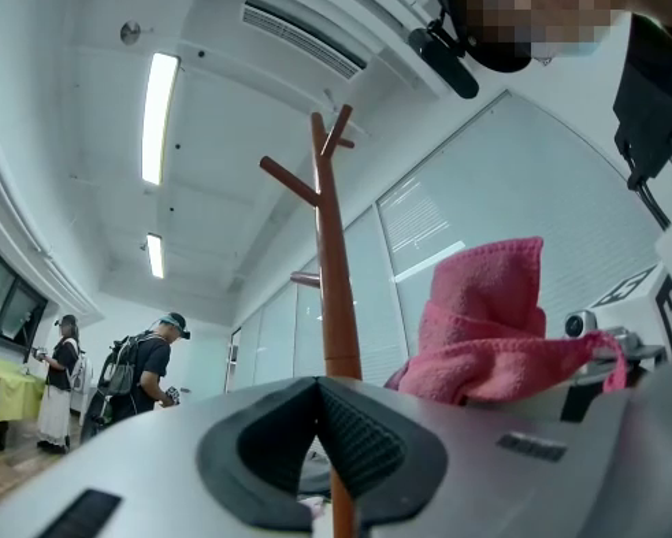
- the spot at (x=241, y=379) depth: 2.69 m
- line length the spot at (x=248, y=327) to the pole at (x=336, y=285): 3.39 m
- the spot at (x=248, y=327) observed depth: 3.11 m
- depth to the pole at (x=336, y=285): 0.19 m
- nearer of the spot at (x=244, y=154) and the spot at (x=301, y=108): The spot at (x=301, y=108)
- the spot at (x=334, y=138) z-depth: 0.29 m
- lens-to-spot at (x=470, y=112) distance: 0.96 m
